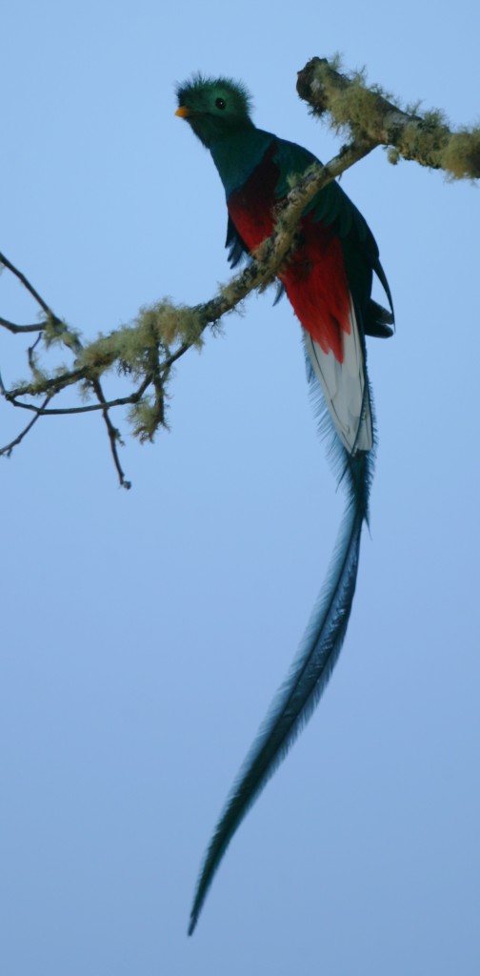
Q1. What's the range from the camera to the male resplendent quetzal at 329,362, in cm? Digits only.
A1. 152.9

